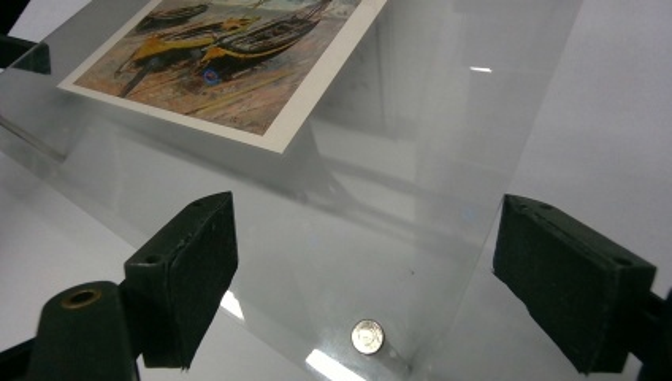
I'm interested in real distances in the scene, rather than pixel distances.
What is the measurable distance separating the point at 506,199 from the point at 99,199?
0.265 meters

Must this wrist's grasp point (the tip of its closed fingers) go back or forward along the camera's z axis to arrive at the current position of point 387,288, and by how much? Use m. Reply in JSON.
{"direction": "forward", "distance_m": 0.032}

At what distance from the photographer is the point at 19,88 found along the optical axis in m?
0.361

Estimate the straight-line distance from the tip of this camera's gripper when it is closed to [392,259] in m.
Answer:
0.045

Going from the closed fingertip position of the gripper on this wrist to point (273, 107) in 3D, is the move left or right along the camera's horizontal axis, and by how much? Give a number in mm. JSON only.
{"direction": "left", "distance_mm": 34}

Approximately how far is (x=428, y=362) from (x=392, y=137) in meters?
0.098

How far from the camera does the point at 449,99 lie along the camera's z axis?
0.531ft

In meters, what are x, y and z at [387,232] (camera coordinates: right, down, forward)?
(0.023, 0.019, 0.152)

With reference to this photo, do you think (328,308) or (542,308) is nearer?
(542,308)

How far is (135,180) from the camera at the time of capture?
0.236 m

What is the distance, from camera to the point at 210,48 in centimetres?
17.9

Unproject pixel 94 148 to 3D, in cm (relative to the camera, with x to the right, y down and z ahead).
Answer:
(-19.0, -3.3, 26.9)

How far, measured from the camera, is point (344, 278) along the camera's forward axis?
153mm

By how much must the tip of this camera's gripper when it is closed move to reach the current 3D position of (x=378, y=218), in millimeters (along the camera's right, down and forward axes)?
(10, 6, 44)

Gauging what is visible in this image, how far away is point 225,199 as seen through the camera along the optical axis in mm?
91

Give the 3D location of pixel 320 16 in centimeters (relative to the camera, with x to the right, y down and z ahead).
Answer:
(-0.7, -8.5, 16.8)

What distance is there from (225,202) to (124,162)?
20.1cm

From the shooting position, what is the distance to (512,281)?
3.47 inches

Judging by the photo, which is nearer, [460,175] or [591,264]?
[591,264]

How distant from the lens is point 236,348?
163mm

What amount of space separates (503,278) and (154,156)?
22.7 centimetres

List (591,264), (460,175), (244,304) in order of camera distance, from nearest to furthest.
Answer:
(591,264)
(460,175)
(244,304)

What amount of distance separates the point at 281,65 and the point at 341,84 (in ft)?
0.151

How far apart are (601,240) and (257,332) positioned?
141 millimetres

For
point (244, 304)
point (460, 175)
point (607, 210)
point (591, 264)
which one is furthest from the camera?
point (244, 304)

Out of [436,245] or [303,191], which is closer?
[436,245]

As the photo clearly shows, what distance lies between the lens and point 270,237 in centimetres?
17.6
